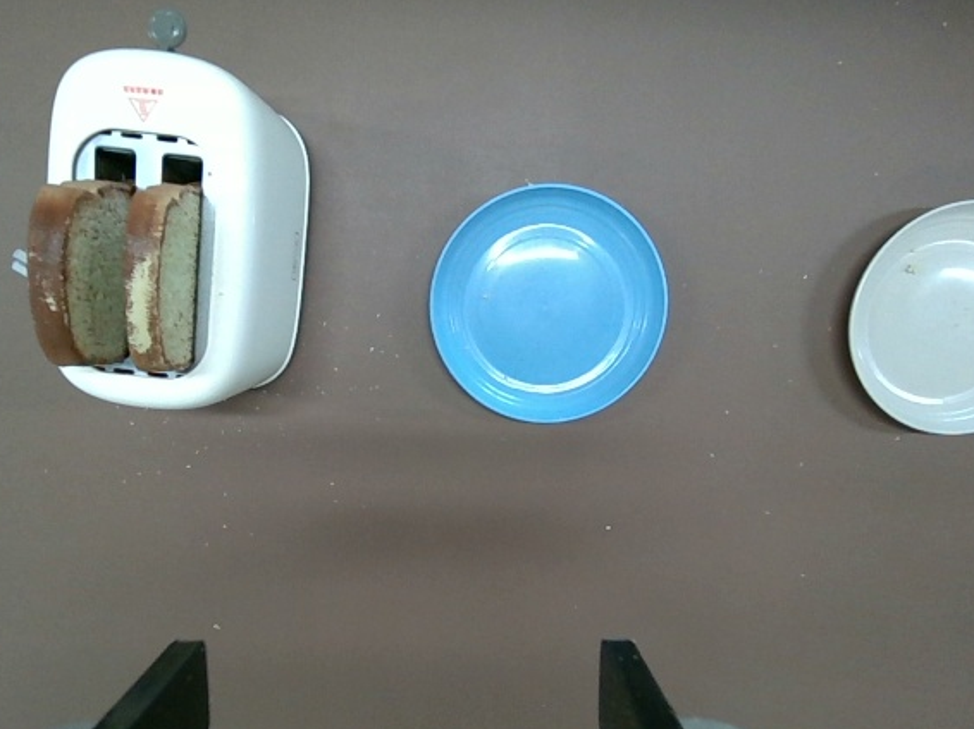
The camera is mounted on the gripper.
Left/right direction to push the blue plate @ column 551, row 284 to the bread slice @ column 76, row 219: left.
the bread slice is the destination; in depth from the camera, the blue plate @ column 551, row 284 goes closer
